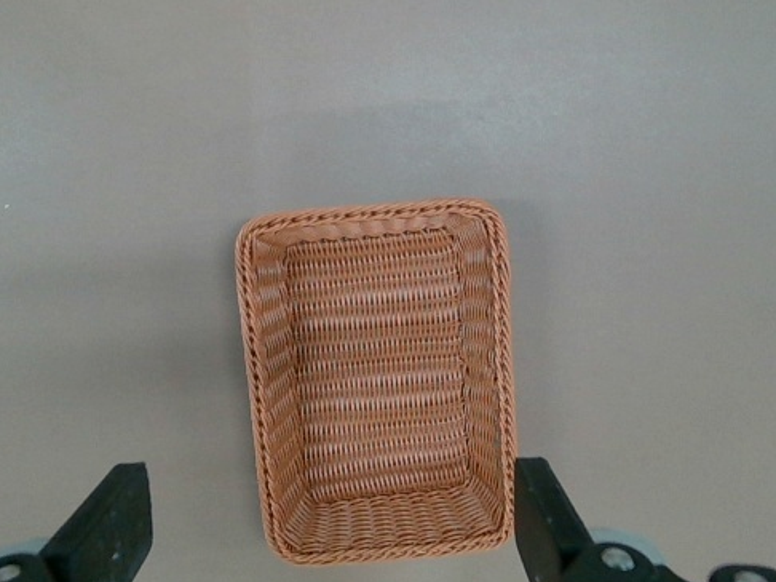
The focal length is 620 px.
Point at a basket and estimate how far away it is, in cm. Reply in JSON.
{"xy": [376, 306], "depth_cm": 61.2}
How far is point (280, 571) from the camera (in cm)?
64.9
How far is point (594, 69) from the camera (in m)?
0.59
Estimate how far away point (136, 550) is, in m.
0.14
